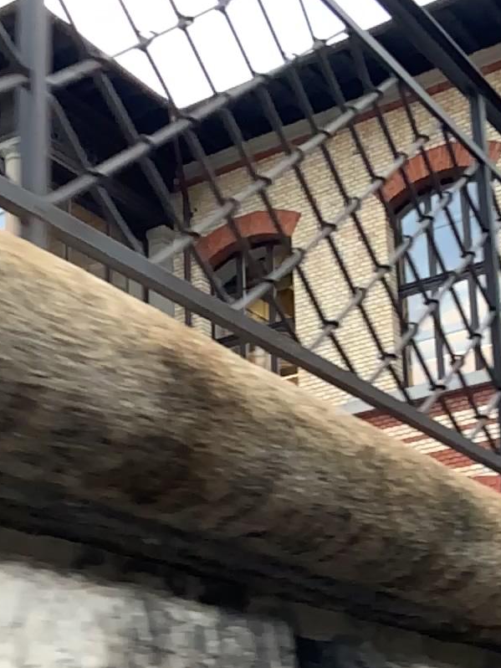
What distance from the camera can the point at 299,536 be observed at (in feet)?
4.86

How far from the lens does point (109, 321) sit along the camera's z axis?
1.16m

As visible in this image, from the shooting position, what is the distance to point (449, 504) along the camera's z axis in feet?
5.57

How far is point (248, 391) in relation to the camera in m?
1.31

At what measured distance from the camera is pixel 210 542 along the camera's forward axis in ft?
4.76

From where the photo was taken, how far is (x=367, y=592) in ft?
5.63

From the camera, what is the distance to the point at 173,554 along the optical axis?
1.47 metres
